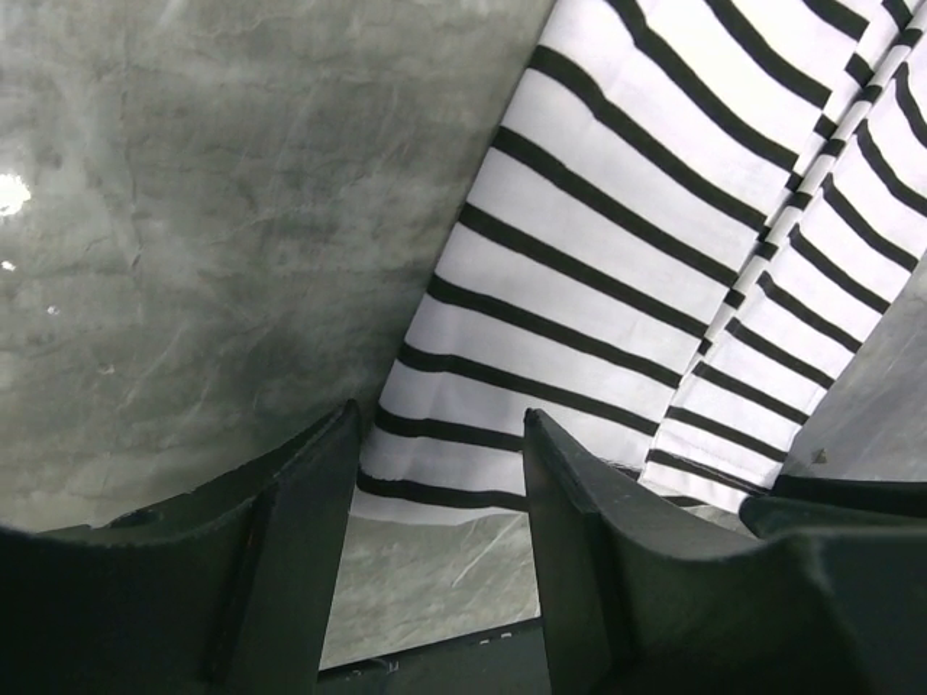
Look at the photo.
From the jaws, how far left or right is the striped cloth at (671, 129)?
Right by 2.4 inches
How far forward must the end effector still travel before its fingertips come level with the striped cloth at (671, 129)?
2.5 inches
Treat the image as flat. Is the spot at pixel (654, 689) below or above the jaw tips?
Below
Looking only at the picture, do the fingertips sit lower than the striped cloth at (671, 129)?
Yes
